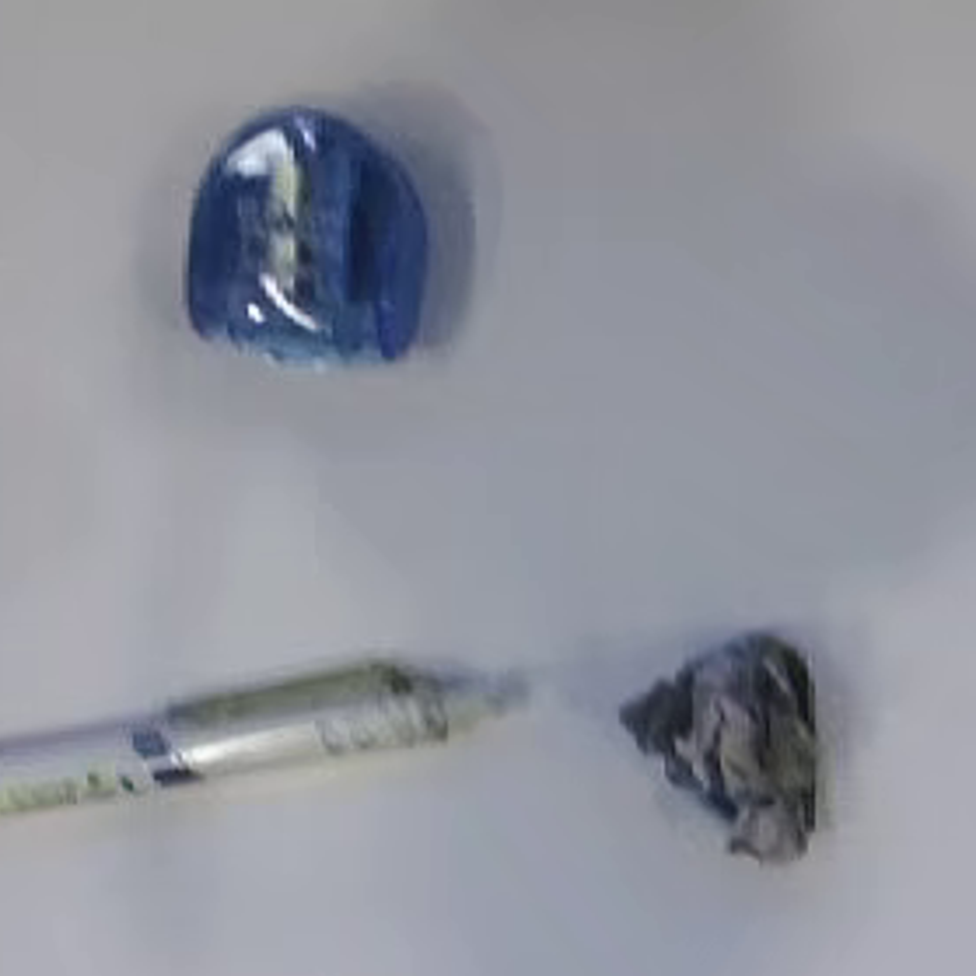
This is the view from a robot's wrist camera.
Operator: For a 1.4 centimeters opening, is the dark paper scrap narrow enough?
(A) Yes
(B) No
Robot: (B)
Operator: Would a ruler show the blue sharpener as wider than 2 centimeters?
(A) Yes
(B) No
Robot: (A)
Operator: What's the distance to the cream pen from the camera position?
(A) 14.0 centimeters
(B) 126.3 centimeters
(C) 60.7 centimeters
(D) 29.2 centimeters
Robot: (D)
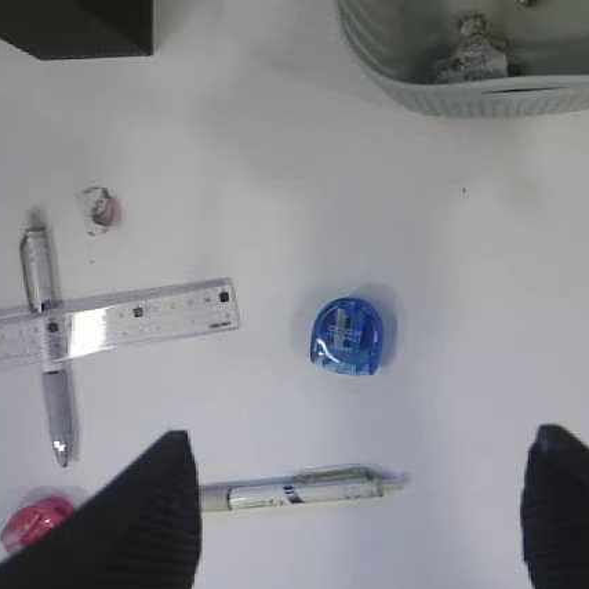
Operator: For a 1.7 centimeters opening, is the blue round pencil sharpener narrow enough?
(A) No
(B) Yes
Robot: (A)
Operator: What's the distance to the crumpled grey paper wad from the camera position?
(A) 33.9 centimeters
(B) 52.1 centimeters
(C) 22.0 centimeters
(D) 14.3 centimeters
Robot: (A)
